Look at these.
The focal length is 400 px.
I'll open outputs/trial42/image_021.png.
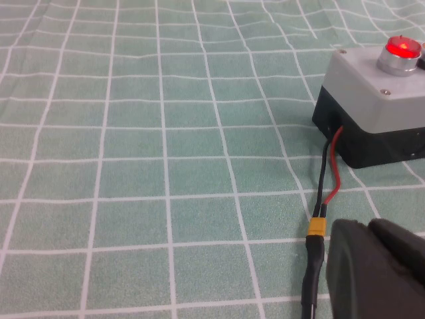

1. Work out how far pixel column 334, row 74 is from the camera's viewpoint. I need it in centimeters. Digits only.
31.6
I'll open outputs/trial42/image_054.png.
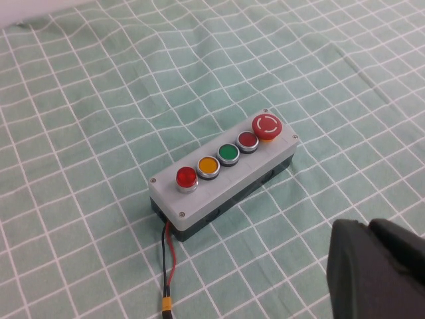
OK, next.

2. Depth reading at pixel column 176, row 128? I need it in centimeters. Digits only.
61.1
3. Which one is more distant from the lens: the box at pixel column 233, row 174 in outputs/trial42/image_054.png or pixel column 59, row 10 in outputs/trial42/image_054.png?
pixel column 59, row 10 in outputs/trial42/image_054.png
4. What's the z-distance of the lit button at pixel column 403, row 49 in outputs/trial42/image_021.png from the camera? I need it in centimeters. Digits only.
28.8
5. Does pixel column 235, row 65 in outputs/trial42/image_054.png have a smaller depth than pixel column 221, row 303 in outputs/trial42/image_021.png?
No.
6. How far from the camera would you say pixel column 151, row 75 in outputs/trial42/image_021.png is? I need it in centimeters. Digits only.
39.2
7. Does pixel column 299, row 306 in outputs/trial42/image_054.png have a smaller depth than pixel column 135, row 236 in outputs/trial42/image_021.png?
No.
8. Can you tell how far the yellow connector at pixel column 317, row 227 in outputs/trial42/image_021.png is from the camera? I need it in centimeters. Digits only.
26.0
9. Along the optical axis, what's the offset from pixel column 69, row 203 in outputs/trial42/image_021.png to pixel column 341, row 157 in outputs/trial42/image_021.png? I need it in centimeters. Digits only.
5.5
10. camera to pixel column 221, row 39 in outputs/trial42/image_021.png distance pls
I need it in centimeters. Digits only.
45.8
